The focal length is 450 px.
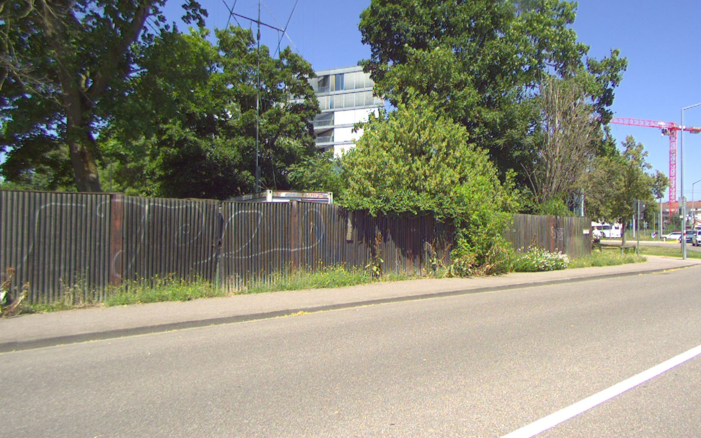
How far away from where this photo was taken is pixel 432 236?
46.3 feet

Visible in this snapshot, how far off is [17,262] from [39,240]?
475 millimetres

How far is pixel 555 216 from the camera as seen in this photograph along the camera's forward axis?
18.7m

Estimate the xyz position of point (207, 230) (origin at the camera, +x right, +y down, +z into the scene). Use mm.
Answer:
(-3100, 233, 9638)

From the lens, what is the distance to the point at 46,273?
8.04 metres

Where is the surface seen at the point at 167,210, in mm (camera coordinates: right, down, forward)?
(-3780, -167, 9191)

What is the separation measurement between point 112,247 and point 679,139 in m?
35.4

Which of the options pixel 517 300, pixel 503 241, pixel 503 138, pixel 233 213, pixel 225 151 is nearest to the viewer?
pixel 517 300

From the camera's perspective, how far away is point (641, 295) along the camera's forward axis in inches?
398

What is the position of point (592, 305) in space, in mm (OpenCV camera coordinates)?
(4777, 1646, 8798)

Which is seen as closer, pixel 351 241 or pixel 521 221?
pixel 351 241

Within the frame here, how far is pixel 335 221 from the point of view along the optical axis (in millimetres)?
11849

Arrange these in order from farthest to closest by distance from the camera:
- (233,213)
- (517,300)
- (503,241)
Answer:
(503,241) > (233,213) > (517,300)

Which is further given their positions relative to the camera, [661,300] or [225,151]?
[225,151]

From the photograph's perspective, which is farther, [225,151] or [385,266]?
[225,151]

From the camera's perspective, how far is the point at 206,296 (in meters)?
9.04

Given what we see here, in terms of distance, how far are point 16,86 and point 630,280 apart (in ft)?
65.5

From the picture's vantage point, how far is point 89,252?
8475 mm

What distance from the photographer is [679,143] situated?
101 feet

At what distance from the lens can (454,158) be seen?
18.1 metres

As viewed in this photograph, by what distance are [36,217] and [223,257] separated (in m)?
3.53

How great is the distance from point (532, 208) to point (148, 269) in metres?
16.2

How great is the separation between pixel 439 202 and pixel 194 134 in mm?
19296
